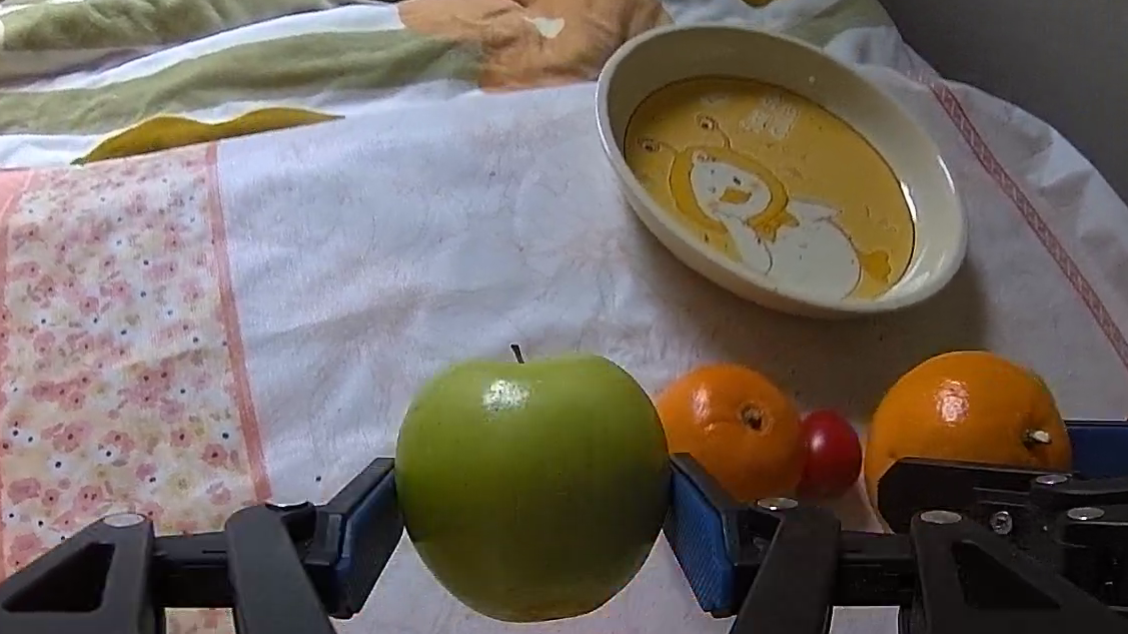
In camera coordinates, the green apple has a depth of 120 millimetres.
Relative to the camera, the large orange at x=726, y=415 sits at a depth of 239 millimetres.
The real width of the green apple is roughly 48 millimetres.
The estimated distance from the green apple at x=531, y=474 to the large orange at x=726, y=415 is 135 millimetres.
